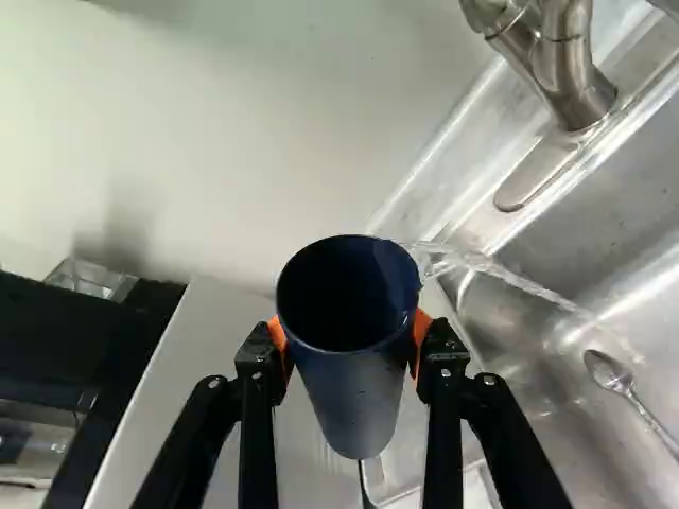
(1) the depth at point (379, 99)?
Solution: ~343 millimetres.
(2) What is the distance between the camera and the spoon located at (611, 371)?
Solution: ~333 millimetres.
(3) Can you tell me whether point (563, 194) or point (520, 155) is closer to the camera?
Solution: Point (563, 194).
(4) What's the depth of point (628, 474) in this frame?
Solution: ~270 millimetres.
